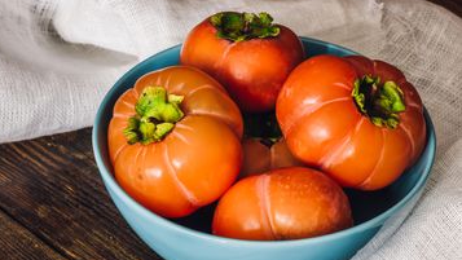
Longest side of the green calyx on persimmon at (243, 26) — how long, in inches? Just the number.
1.6

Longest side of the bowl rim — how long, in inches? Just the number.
6.8

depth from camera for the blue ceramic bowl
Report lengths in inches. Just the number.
28.1

